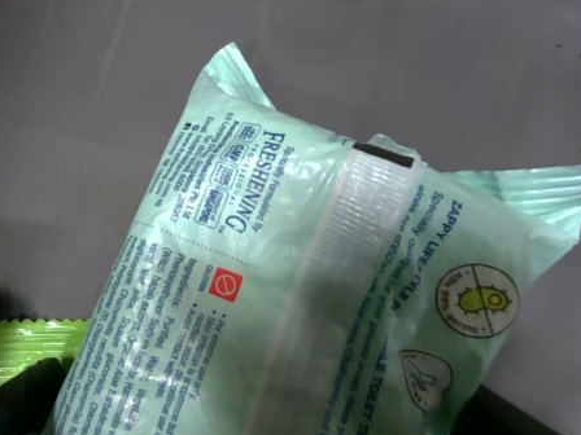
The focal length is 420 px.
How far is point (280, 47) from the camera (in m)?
0.11
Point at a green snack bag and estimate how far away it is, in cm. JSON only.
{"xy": [324, 273], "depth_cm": 7.2}
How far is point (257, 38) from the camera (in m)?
0.11
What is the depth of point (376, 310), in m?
0.07
